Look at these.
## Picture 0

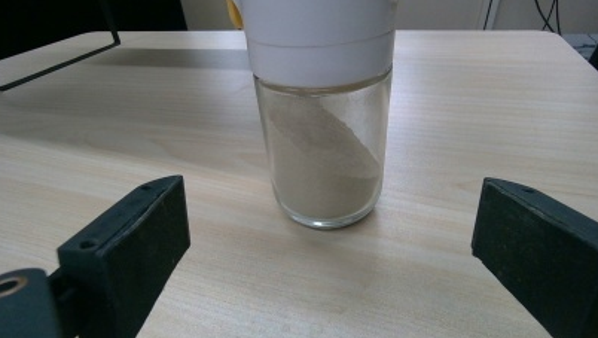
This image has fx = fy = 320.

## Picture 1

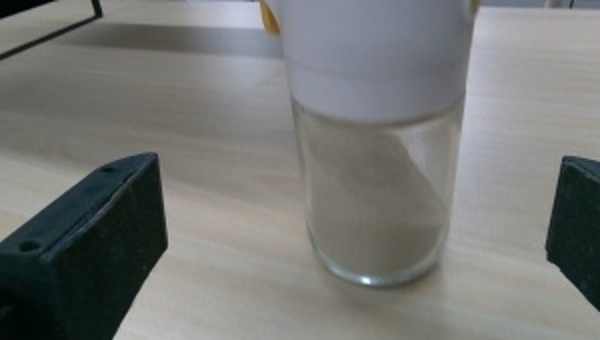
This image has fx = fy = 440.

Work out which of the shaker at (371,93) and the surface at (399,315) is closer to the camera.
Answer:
the shaker at (371,93)
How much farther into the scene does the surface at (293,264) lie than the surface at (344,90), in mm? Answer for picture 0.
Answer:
36 millimeters
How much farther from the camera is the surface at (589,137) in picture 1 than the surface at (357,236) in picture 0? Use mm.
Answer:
96 millimeters
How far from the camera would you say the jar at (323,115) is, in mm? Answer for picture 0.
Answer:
142 millimeters
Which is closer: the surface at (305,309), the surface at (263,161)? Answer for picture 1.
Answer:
the surface at (305,309)
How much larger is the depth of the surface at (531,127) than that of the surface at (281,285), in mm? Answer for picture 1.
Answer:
91 millimeters
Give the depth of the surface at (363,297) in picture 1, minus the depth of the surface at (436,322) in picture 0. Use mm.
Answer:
52 millimeters
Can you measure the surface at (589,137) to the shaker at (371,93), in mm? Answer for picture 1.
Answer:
221 millimeters
